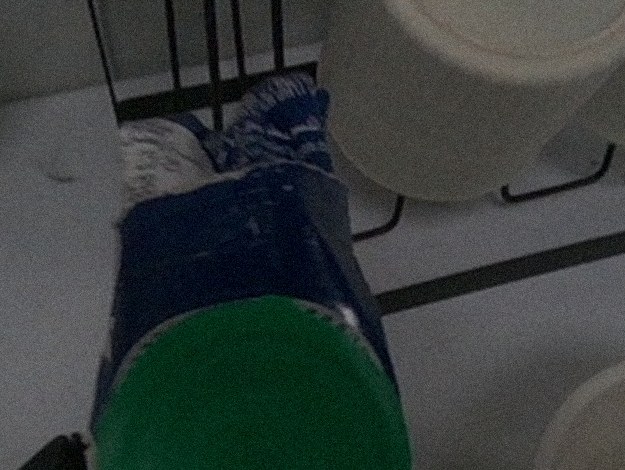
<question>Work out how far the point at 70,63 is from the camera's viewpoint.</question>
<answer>Roughly 39.7 cm from the viewpoint.</answer>
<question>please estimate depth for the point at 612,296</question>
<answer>About 34.8 cm.</answer>
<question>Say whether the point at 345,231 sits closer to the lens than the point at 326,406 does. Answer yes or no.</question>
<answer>no</answer>
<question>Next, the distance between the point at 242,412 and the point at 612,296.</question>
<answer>It's about 29.0 cm.</answer>
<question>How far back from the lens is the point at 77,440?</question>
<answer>About 9.8 cm from the camera.</answer>
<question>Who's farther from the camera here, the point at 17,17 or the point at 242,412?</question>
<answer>The point at 17,17 is deeper.</answer>
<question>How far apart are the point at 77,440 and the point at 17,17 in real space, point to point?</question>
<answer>I'd say 29.9 cm.</answer>
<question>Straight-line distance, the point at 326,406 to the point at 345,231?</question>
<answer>Just about 2.7 cm.</answer>
